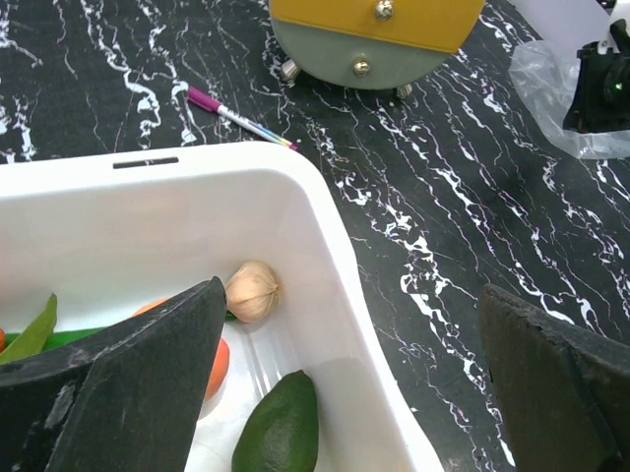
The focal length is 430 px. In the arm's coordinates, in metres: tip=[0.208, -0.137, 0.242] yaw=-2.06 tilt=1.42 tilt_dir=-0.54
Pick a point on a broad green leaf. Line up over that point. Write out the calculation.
Broad green leaf: at (27, 344)
Spot straight below the gripper: (273, 396)
Offset right in the picture ~ -0.166 m
Offset up in the picture ~ 0.023 m
Picture right, in the arm's axes = (cos(yaw), sin(yaw)) = (cos(-2.06), sin(-2.06)) = (-0.470, -0.883)
Picture up, in the arm's axes = (-sin(yaw), cos(yaw)) = (0.883, -0.470)
Move = offset right * picture right + offset up * picture up = -0.166 * (-0.470, -0.883) + 0.023 * (0.883, -0.470) = (0.098, 0.136) m
New position = tip + move = (0.208, -0.137) + (0.098, 0.136) = (0.306, -0.001) m
Length of the move = sqrt(0.098**2 + 0.136**2) = 0.168 m
Lined up already (within 0.02 m)? 0.168 >= 0.02, so no
